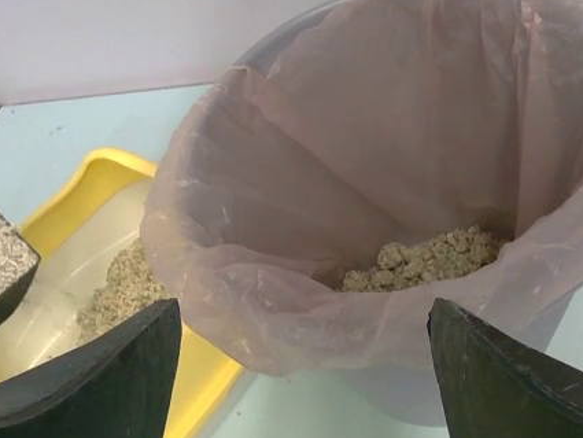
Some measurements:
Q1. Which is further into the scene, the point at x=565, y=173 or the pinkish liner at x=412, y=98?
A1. pinkish liner at x=412, y=98

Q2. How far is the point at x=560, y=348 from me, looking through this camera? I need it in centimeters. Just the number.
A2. 45

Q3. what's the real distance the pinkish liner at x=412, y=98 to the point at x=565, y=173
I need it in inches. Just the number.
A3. 5

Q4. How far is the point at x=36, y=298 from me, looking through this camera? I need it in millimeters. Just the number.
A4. 597

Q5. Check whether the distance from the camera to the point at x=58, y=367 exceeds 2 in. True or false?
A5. True

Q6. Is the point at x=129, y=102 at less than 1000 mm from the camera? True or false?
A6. True

